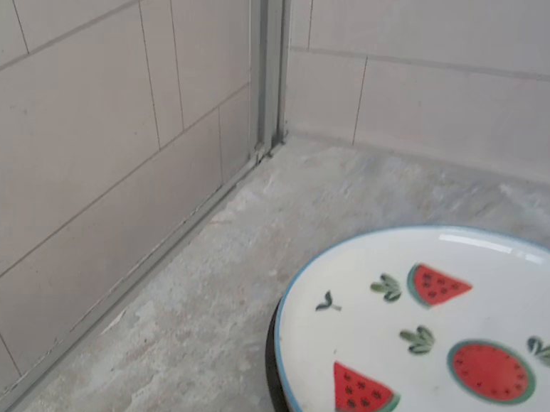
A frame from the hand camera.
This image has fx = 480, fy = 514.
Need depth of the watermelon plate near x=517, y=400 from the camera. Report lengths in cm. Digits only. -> 27
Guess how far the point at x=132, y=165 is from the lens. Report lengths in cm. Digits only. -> 41
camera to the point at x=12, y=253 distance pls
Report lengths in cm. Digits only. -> 31
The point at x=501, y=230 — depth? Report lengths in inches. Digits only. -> 17
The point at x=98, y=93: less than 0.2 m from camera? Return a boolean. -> false
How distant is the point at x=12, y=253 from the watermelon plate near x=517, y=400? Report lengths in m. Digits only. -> 0.32
